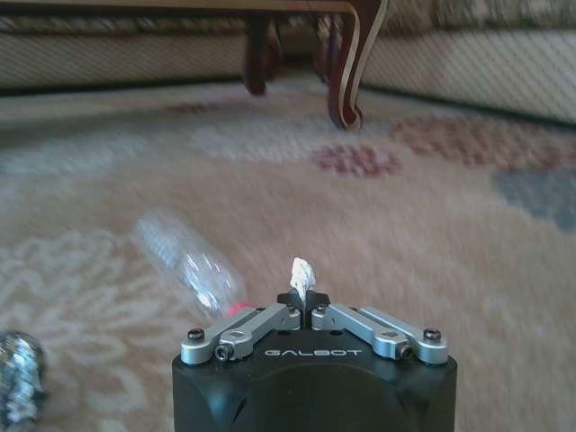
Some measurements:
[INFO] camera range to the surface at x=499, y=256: 44.8 centimetres
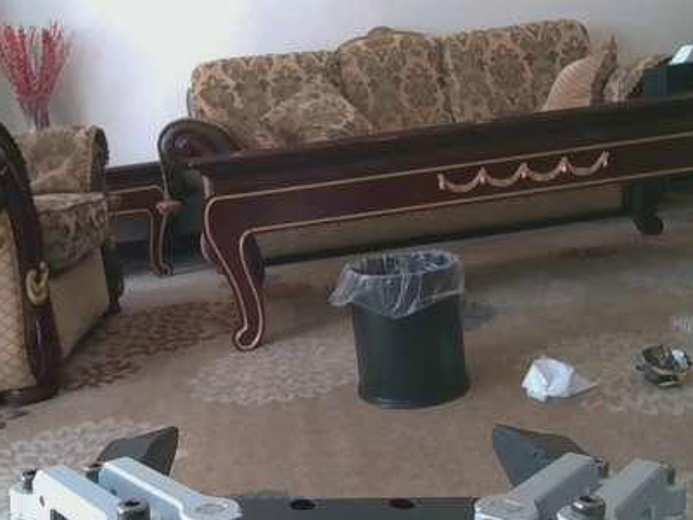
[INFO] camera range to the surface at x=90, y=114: 347.8 centimetres
